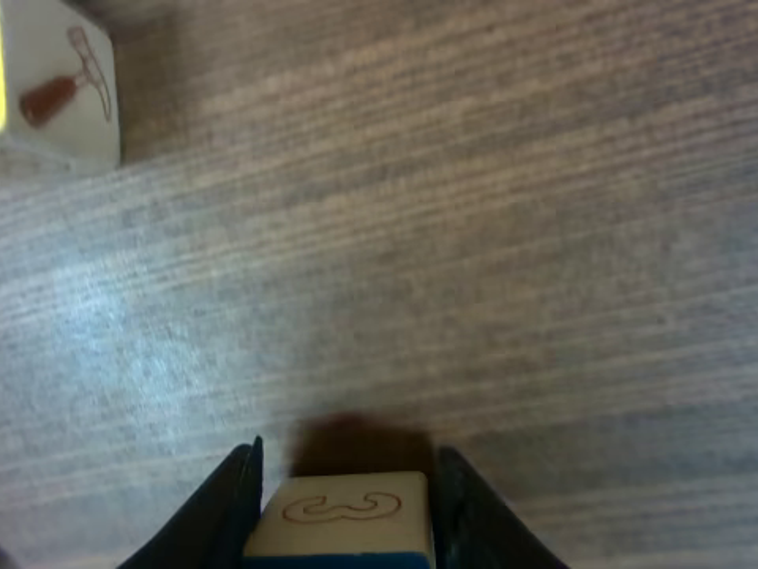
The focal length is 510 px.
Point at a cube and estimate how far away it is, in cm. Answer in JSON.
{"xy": [348, 522], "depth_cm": 7.9}
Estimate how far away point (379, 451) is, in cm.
10.0
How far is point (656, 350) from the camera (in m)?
0.091
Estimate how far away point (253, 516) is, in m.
0.082
